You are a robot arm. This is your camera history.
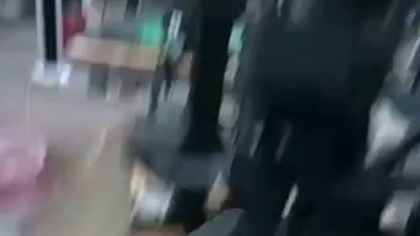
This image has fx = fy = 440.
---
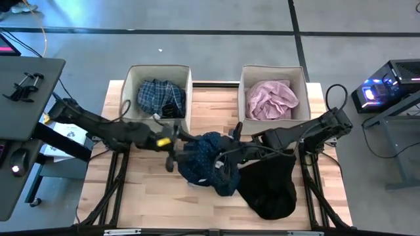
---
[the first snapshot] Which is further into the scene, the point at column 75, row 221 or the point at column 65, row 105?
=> The point at column 65, row 105.
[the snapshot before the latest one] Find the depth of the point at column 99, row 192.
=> 18.7 inches.
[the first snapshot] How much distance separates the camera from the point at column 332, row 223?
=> 7.7 inches.
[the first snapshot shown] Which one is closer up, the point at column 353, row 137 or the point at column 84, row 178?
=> The point at column 353, row 137.
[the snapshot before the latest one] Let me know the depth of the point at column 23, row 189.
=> 21.4 inches.
